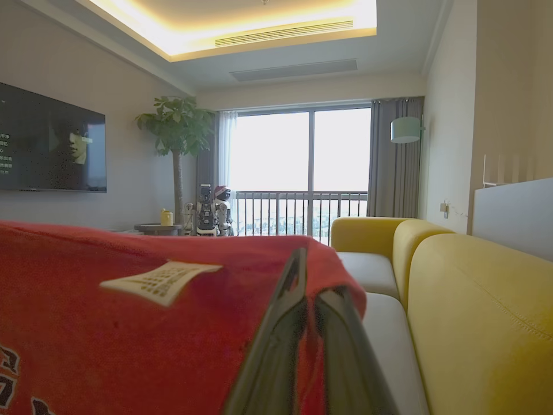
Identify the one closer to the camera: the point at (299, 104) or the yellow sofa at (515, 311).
yellow sofa at (515, 311)
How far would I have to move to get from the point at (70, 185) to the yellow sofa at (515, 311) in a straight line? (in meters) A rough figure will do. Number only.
3.0
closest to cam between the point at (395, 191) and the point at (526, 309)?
point at (526, 309)
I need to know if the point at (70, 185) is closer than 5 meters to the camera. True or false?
True.
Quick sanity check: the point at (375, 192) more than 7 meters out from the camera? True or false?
False.
